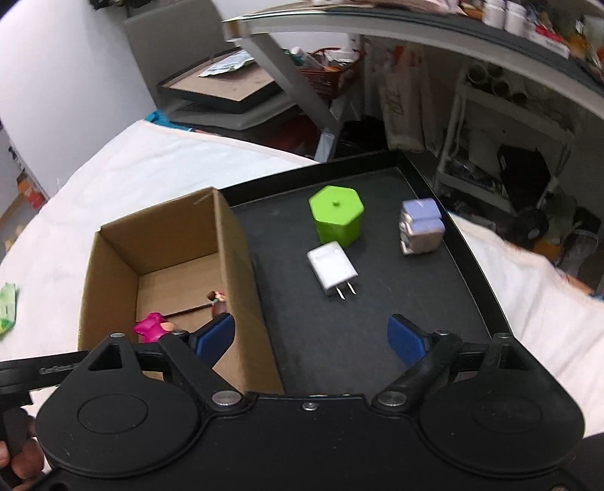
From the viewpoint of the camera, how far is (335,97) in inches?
21.98

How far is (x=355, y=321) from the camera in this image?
0.254 meters

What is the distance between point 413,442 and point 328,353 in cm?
20.5

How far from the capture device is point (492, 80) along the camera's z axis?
0.391 m

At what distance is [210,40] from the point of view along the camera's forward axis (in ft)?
2.370

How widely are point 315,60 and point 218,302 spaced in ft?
1.741

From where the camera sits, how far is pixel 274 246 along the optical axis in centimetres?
31.3

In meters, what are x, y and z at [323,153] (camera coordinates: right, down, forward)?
(0.035, -0.252, 0.713)

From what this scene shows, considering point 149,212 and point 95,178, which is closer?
point 149,212

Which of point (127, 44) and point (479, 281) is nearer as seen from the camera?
point (479, 281)

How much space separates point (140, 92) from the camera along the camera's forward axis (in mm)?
1200

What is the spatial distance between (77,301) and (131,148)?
15.38 inches

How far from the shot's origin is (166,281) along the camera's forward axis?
0.291 meters

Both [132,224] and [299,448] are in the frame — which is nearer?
[299,448]

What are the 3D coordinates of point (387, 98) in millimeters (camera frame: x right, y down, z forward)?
(174, -340, 554)

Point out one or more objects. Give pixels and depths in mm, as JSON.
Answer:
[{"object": "box", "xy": [109, 265], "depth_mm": 242}, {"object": "white flat wall charger", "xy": [332, 270], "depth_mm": 267}, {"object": "tray", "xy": [378, 333], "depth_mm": 245}, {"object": "brown doll", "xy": [217, 300], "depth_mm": 243}, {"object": "green block", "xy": [335, 215], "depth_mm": 272}, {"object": "lilac cube", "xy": [421, 226], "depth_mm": 260}]

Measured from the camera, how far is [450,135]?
527mm

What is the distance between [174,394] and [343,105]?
29.13 inches
